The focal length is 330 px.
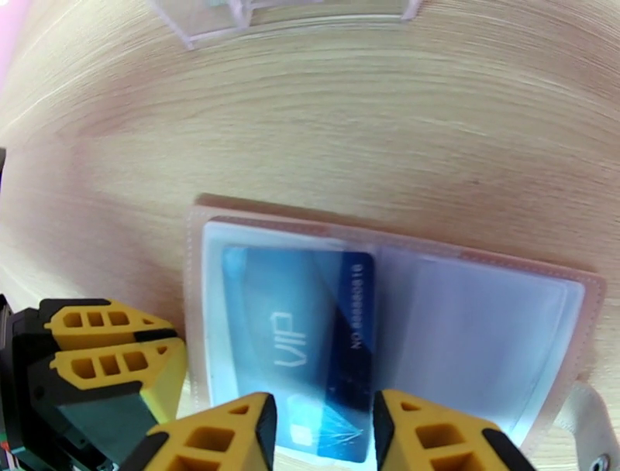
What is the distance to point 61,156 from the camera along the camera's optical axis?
0.162m

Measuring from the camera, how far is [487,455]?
5.0cm

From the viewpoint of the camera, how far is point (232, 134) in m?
0.115

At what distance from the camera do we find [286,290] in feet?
0.343

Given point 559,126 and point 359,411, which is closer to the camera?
point 559,126

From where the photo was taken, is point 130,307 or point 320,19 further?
point 130,307

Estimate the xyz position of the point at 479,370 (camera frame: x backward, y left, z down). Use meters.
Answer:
(-0.096, -0.054, 0.044)

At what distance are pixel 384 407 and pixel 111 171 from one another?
16.5cm

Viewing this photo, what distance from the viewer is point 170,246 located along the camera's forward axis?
13.3 cm

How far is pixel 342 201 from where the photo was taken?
0.105 meters

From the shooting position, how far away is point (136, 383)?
0.095m

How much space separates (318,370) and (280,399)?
0.023 metres

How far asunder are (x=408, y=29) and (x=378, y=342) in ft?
0.351

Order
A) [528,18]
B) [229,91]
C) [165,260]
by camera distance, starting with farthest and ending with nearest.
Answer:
[165,260] > [229,91] > [528,18]

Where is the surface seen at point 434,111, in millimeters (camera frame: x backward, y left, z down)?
(-91, -35, -41)

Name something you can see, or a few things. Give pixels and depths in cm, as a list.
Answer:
- card holder [481,324]: 9.4 cm
- blue credit card [287,324]: 10.6 cm

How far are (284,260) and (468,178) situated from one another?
64 millimetres

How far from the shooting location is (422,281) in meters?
0.099
